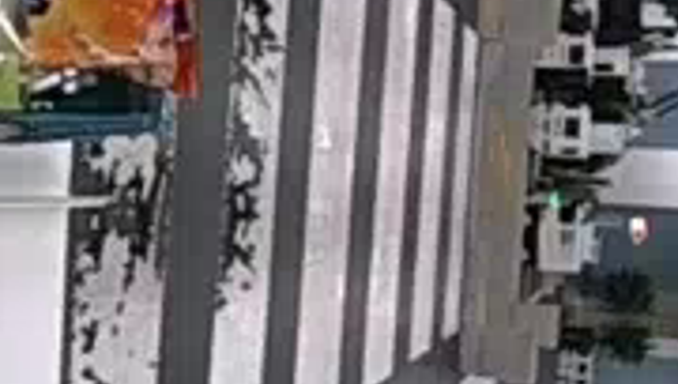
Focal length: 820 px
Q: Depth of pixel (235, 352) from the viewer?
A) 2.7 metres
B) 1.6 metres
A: A)
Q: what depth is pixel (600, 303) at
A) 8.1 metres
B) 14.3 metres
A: B)
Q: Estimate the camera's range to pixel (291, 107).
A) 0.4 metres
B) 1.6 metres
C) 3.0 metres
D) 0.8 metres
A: C)
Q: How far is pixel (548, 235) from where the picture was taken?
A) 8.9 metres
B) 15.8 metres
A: A)
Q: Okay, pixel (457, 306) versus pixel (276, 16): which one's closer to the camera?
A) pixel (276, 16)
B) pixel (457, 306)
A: A)
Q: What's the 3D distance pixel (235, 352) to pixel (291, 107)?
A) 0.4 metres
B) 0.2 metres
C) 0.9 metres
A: C)
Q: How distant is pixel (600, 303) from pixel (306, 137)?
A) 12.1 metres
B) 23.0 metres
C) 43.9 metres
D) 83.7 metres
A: A)
